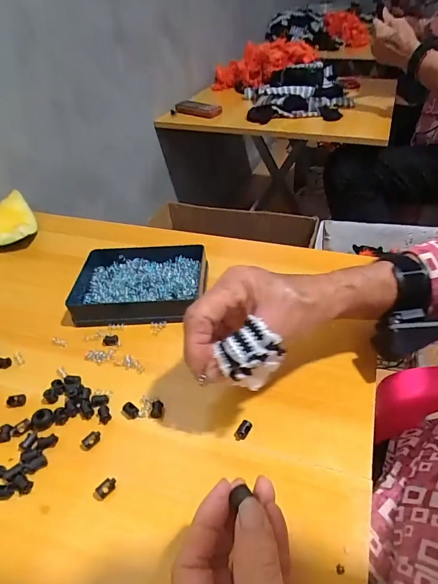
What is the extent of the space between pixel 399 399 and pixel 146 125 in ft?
2.913

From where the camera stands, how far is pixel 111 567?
0.243 metres

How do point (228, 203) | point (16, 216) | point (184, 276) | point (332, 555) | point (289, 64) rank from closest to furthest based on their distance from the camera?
point (332, 555)
point (184, 276)
point (16, 216)
point (289, 64)
point (228, 203)

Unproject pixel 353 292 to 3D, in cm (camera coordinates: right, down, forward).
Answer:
(11.3, 0.1, 28.8)

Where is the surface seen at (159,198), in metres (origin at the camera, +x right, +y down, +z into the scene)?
(-0.167, -0.273, 1.099)

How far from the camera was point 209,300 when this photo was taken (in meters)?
0.264

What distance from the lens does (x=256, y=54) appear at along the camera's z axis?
1.089m

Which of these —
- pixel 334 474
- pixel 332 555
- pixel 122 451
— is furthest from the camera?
pixel 122 451

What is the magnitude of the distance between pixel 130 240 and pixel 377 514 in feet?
1.536

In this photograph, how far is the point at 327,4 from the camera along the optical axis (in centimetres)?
223.5

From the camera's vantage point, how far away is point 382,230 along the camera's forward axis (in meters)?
0.955

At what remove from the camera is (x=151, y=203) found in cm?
109.1

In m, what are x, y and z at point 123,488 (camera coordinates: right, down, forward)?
(-0.073, 0.154, 0.283)

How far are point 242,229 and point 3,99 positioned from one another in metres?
0.611

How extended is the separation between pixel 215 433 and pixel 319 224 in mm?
785

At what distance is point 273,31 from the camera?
1781mm

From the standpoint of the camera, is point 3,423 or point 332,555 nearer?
point 332,555

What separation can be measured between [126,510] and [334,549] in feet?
0.502

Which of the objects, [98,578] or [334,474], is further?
[334,474]

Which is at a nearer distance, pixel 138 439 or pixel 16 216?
pixel 138 439

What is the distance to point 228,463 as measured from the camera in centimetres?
28.6

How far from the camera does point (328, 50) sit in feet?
5.695

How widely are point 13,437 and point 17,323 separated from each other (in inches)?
6.28
